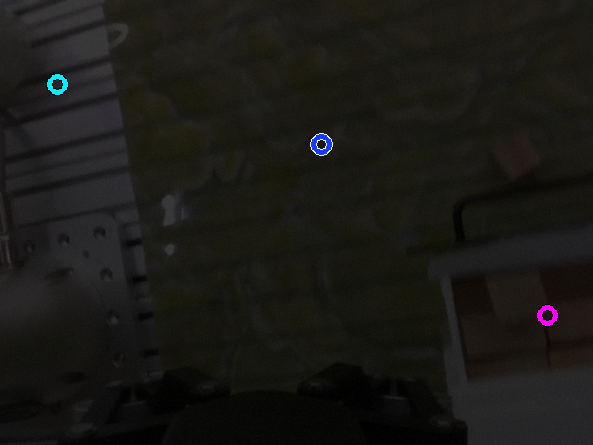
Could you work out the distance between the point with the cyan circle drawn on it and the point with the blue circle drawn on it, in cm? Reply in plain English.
Around 30.8 cm.
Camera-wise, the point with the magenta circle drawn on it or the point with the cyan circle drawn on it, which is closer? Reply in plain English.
That's the point with the magenta circle drawn on it.
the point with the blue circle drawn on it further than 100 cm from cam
no
